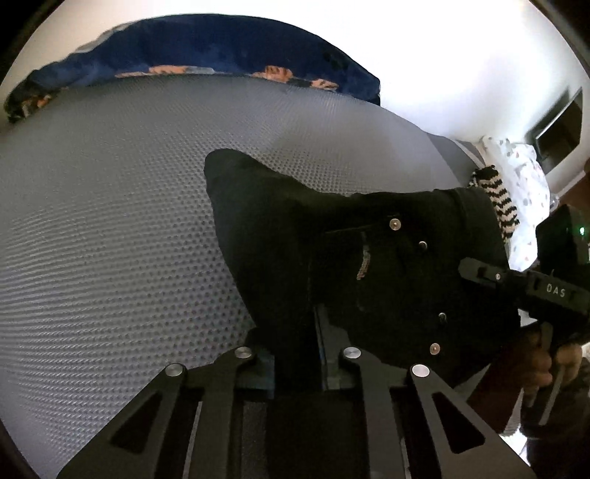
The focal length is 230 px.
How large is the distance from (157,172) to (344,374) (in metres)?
0.215

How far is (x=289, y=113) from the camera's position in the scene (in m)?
0.289

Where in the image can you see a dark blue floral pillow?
(221, 52)

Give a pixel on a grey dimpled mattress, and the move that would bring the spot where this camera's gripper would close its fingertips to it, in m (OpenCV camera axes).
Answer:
(111, 221), offset (-0.152, -0.058, 0.014)

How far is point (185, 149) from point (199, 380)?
0.214 metres

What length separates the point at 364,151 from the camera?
31.3 cm

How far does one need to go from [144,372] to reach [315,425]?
0.113m

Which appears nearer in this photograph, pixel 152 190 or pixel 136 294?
pixel 136 294

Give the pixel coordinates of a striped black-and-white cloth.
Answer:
(498, 199)

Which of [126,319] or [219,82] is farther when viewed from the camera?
[219,82]

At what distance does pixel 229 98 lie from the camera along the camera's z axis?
0.855 feet

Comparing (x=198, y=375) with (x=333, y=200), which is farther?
(x=333, y=200)

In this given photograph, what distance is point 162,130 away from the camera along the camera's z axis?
20.0cm

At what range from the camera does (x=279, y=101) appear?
0.972 ft

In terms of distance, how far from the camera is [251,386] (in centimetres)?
6.6

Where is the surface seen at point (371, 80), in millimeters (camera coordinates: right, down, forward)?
(166, -359, 366)

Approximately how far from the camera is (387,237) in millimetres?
160

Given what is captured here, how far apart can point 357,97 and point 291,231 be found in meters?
0.447

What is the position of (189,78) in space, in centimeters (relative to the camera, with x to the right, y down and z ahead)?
(-16.4, -26.9, 25.6)

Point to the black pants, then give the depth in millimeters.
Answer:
(332, 240), 145 millimeters

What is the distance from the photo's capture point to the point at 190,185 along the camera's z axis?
0.185 metres
